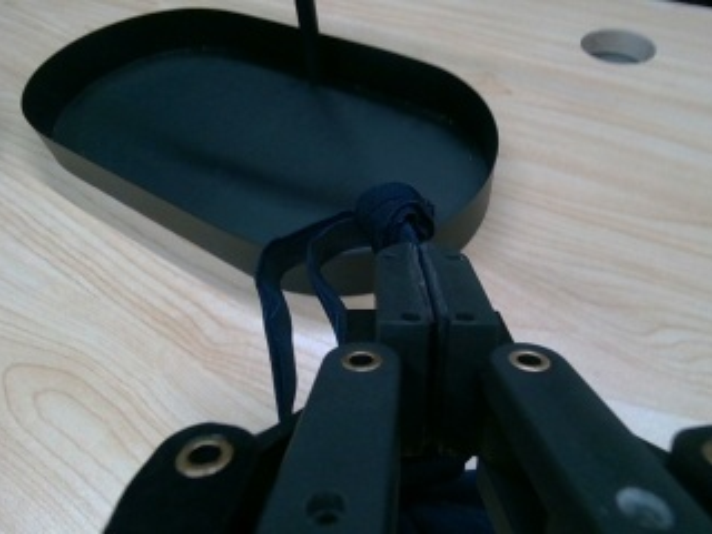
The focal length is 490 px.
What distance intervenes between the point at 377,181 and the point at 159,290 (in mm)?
121

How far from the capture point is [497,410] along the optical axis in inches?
2.74

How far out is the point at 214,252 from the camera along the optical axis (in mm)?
233

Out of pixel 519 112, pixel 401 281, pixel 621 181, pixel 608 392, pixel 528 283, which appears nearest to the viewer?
pixel 401 281

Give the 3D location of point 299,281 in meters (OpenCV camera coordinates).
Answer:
(-0.024, 0.006, 0.211)

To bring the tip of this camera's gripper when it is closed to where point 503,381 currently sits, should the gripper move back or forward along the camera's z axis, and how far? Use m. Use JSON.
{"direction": "back", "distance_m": 0.044}

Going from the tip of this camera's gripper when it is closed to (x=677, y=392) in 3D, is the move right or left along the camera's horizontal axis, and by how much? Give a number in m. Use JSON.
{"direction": "right", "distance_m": 0.106}

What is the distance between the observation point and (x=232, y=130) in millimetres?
298

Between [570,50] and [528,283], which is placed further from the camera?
[570,50]

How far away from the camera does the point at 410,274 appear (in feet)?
0.322

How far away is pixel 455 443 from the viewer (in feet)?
0.277

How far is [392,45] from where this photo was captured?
35.2cm

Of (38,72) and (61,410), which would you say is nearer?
(61,410)

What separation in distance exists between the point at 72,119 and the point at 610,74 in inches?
13.91

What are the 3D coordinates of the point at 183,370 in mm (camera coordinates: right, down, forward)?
(-70, 42, 201)

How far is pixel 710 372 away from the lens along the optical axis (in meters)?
0.177

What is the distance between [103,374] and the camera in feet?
0.667

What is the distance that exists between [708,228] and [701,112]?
0.098m

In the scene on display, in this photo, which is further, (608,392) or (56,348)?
(56,348)

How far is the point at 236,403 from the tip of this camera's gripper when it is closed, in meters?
0.108

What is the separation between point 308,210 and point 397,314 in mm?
174

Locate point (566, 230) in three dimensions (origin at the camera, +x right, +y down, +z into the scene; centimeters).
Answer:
(10.1, -1.8, 22.8)

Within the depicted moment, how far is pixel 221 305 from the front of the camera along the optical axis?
0.219 meters

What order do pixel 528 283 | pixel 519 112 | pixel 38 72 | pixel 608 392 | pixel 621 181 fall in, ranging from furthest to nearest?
pixel 38 72 > pixel 519 112 > pixel 621 181 > pixel 528 283 > pixel 608 392

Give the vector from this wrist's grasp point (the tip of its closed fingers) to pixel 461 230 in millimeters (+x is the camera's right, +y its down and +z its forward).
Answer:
(33, -23, 100)

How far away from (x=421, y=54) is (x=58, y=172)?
247mm

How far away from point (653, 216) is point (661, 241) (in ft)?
0.053
